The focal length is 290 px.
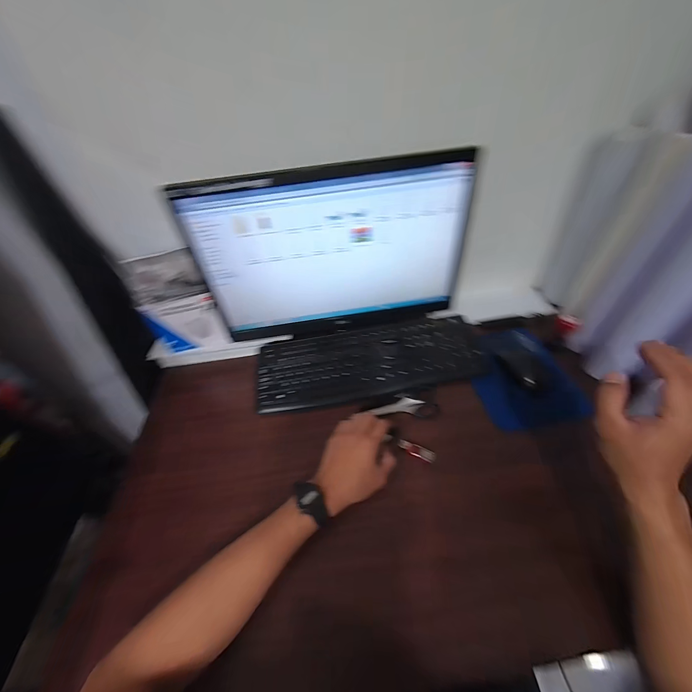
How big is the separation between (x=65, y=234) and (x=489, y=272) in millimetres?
874

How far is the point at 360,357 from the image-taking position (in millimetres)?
574

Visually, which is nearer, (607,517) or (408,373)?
(607,517)

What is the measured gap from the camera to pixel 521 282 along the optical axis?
0.700 m

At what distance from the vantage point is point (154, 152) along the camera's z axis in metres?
0.549

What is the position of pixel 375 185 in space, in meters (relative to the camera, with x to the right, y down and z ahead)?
(0.043, -0.232, 0.424)

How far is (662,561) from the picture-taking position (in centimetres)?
28.4

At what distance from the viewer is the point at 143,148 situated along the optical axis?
532 mm

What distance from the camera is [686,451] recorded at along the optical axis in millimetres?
287

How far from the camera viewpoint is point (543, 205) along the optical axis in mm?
631

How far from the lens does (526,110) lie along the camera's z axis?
60.9 cm

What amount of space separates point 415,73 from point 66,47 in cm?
67.2

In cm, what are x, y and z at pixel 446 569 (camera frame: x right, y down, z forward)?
(13.4, 29.8, 39.1)

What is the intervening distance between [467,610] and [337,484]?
0.219 m

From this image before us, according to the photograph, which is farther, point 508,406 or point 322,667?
point 508,406

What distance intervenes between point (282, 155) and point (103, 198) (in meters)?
0.431

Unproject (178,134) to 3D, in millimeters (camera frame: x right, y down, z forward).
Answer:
(-329, -417, 578)

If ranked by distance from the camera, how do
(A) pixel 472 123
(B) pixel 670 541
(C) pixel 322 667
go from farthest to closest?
(A) pixel 472 123 → (C) pixel 322 667 → (B) pixel 670 541

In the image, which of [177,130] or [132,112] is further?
[177,130]

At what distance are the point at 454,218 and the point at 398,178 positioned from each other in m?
0.110

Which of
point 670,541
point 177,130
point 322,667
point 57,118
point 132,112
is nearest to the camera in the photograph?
point 670,541

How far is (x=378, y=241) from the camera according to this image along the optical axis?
48.1 centimetres

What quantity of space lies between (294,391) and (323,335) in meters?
0.157
